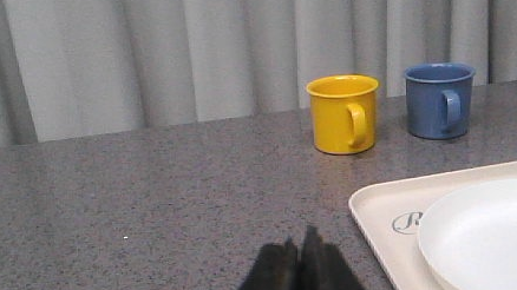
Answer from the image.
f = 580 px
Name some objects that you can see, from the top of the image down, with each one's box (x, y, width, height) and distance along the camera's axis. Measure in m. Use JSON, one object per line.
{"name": "blue mug", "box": [405, 62, 71, 77], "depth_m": 0.625}
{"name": "yellow mug", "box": [306, 74, 73, 80], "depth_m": 0.604}

